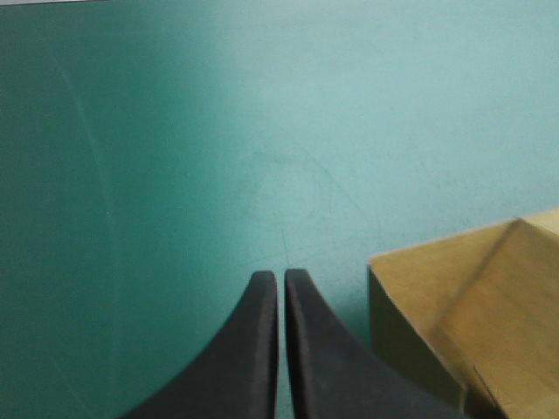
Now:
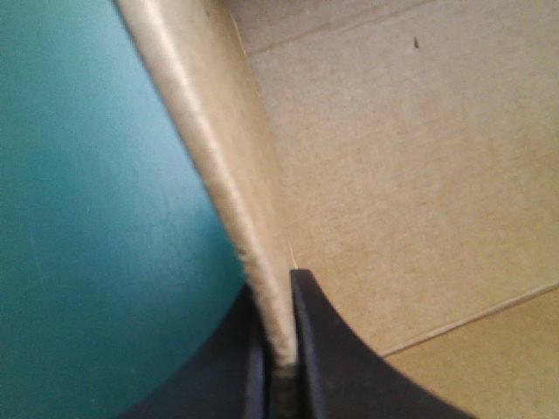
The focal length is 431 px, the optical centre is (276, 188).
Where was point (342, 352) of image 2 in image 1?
on the gripper
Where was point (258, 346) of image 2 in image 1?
on the gripper
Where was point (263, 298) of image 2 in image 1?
moved
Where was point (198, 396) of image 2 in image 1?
on the gripper
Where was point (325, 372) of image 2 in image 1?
on the gripper
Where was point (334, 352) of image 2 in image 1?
on the gripper
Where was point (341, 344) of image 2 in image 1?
on the gripper
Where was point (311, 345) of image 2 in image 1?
on the gripper
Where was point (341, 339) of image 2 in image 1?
on the gripper
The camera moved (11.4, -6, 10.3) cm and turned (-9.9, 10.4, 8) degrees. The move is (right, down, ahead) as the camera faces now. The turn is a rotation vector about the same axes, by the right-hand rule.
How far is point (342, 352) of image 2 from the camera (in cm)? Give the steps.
Match in image 1: it moves with the camera, so can't triangulate
Depth ≈ 7.7 cm
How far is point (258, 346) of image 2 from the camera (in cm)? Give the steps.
Match in image 1: it moves with the camera, so can't triangulate
Depth ≈ 7.9 cm
